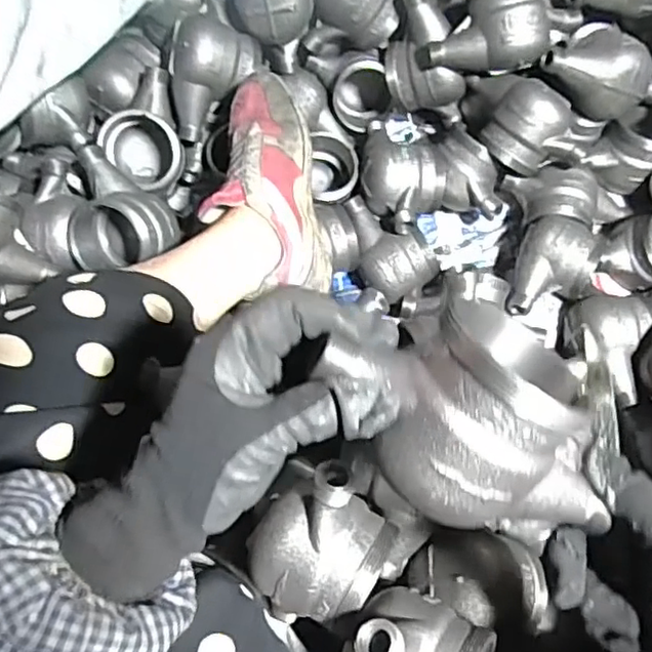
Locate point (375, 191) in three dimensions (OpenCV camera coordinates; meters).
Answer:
(0.056, -0.147, 0.700)

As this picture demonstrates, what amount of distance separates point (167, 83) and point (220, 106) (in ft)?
0.203

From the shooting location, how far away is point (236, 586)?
420 millimetres

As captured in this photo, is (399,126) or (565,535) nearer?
(565,535)

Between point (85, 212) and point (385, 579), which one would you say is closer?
point (385, 579)

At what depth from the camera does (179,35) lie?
2.194 feet

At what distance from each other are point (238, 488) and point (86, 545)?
0.220 ft

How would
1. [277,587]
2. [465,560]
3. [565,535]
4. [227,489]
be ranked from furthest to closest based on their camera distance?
[465,560], [277,587], [565,535], [227,489]

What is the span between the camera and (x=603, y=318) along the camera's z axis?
65.5cm

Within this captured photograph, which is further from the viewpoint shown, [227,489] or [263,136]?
[263,136]

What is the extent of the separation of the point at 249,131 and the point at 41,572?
474mm

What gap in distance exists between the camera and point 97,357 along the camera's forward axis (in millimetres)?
425

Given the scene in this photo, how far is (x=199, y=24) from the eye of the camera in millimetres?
675

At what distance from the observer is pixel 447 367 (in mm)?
251

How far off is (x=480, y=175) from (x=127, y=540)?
0.580m

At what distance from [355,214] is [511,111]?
0.653 feet

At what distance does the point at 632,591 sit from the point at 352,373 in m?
0.175

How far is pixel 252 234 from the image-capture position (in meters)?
0.597

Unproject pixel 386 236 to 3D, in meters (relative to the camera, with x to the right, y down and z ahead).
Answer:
(0.069, -0.098, 0.700)

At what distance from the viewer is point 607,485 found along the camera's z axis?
283 mm

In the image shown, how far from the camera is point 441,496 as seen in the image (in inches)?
9.94

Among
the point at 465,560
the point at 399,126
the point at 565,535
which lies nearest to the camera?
the point at 565,535

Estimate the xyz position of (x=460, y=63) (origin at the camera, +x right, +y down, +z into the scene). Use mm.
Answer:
(143, -277, 672)
